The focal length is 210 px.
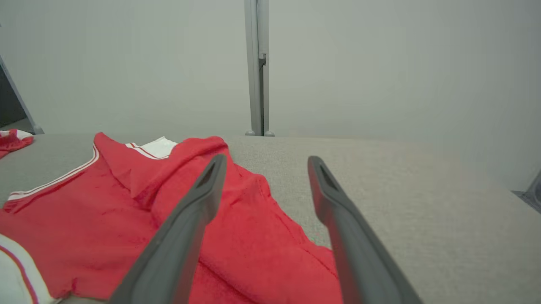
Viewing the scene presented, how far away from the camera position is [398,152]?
379 millimetres

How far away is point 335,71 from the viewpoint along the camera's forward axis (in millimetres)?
617

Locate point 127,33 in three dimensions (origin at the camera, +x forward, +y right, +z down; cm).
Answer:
(62.6, -44.5, -36.3)

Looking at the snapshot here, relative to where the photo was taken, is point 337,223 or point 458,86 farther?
point 458,86

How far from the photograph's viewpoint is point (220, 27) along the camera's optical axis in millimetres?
593

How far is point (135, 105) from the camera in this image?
29.38 inches

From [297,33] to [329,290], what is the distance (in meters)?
0.610

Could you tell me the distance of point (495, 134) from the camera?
64.3cm

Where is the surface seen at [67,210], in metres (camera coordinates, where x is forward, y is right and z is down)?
(0.235, -0.241, 0.073)

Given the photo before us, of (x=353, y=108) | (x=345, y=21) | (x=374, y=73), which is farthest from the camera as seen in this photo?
(x=353, y=108)

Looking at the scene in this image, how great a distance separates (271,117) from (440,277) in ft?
1.980

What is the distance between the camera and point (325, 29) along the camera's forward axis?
56.6 centimetres

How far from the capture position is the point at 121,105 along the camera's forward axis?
2.467 feet

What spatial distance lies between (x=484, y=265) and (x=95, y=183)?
458 mm

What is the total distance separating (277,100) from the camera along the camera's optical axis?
0.681 metres

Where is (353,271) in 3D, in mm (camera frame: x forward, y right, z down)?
(59, 25, 36)

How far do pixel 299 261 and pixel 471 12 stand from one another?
29.54 inches

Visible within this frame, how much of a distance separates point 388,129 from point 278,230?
635mm

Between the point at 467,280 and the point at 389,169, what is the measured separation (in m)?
0.178

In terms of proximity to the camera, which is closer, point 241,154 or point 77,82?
point 241,154

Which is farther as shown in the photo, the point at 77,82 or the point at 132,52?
the point at 77,82

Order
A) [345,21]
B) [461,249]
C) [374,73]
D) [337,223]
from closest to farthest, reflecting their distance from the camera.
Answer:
[337,223], [461,249], [345,21], [374,73]

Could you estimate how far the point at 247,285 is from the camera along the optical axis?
0.155 m
